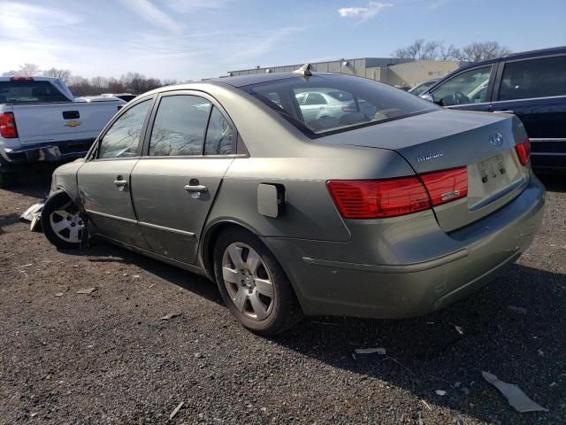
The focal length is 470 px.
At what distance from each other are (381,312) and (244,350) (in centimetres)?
95

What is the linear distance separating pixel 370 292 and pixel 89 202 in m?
3.11

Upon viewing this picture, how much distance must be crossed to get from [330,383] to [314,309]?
40 cm

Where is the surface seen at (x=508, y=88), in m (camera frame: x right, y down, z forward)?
(3.07, -1.68, 6.36)

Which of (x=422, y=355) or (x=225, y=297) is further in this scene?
(x=225, y=297)

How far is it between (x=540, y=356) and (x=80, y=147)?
7.84 meters

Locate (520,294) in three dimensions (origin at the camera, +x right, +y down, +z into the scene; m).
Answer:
(1.69, 0.58, 3.33)

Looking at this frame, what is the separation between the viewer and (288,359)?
9.12 ft

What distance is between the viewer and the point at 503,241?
2.60 metres

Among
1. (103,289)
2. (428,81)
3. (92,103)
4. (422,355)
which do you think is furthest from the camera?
(428,81)

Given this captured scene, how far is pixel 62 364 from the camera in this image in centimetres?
288

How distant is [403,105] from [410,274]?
1.55 m

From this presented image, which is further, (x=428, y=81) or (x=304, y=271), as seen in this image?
(x=428, y=81)

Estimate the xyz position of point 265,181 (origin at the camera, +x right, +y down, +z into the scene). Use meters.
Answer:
(-0.10, -0.17, 2.63)

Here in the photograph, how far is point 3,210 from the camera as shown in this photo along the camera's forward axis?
23.8ft

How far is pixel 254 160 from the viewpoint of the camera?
277 centimetres

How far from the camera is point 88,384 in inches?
104

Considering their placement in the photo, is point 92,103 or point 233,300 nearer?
point 233,300

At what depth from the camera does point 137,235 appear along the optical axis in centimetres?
387

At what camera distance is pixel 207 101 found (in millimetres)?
3230

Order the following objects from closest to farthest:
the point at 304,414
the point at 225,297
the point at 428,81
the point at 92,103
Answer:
the point at 304,414, the point at 225,297, the point at 92,103, the point at 428,81

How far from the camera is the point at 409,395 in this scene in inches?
94.0

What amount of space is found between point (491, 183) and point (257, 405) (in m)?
1.76
